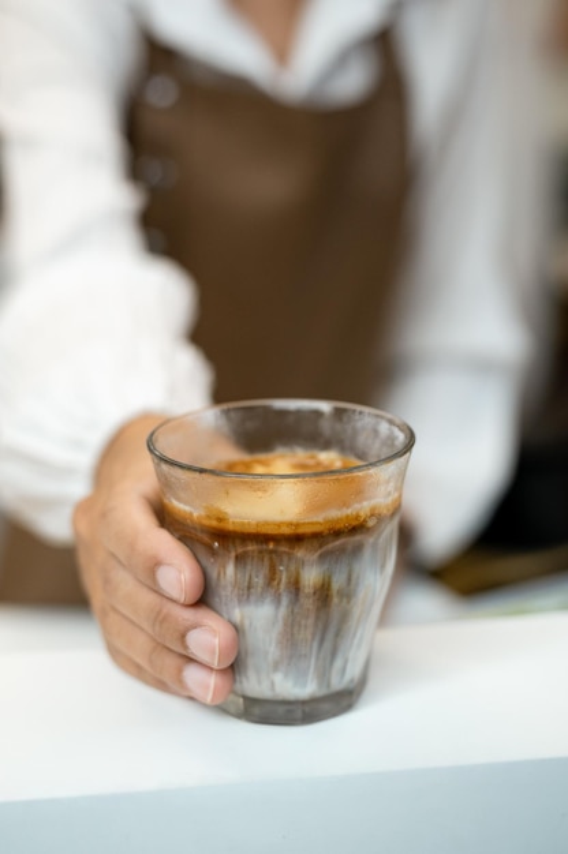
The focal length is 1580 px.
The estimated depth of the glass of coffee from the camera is 0.460 metres.
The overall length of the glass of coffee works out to 0.096 metres.
